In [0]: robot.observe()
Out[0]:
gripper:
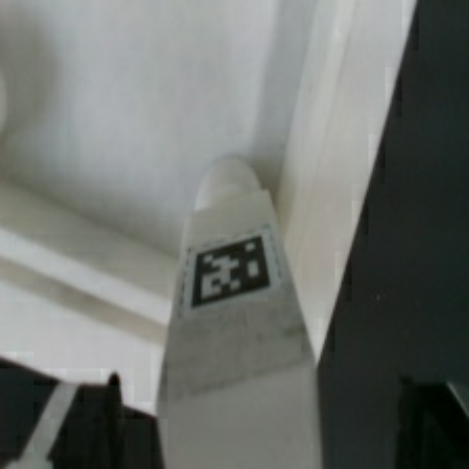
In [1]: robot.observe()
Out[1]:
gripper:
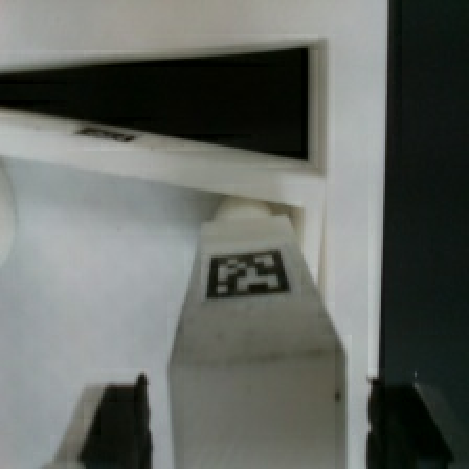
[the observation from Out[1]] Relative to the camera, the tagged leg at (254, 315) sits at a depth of 0.070 meters.
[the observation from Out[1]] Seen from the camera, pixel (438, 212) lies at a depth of 0.148 meters.
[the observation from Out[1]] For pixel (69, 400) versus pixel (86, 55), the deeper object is pixel (69, 400).
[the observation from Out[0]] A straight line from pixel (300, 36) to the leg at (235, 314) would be 0.092 meters long.
